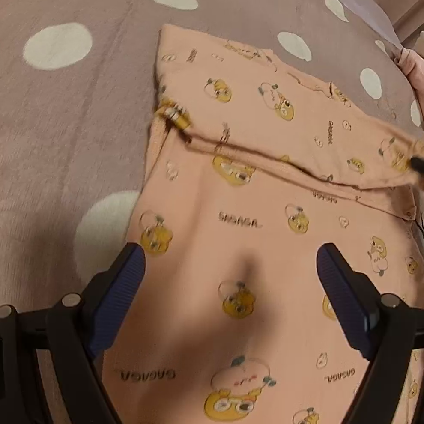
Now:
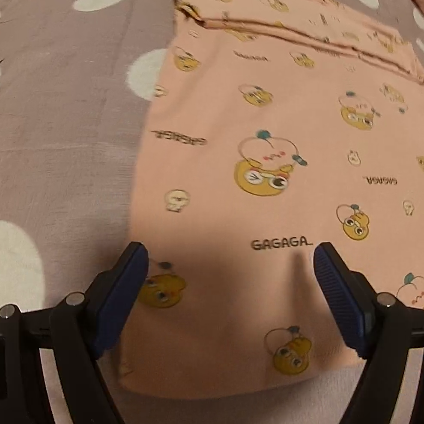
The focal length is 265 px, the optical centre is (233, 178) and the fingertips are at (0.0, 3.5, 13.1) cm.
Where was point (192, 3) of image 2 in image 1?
[181, 104]
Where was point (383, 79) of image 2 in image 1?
[373, 230]
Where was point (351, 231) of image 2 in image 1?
out of view
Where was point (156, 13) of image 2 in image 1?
[125, 104]
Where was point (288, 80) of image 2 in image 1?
[277, 263]
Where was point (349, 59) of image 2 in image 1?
[345, 205]
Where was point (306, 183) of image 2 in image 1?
[271, 400]
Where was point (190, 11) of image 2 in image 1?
[175, 119]
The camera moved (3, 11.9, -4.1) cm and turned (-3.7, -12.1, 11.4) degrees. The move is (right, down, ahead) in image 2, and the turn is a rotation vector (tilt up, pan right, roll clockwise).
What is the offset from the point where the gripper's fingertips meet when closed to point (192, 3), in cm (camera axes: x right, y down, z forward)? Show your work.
Same point in image 1: (181, 104)
Lens distortion: too large to triangulate
Estimated depth ~ 23.3 cm
Right of the camera ~ -4.3 cm
Down from the camera ~ -18.4 cm
From the fingertips = (right, down, depth) - fingertips = (-4.3, -18.4, 23.3) - (0.0, 3.5, 13.1) = (-4.3, -21.9, 10.2) cm
Between the fingers? no
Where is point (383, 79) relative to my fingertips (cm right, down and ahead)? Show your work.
Same point in image 1: (373, 230)
Lens distortion: too large to triangulate
Estimated depth ~ 25.5 cm
Right of the camera ~ 17.5 cm
Down from the camera ~ -11.4 cm
From the fingertips = (right, down, depth) - fingertips = (17.5, -11.4, 25.5) - (0.0, 3.5, 13.1) = (17.5, -14.9, 12.4) cm
Between the fingers? no
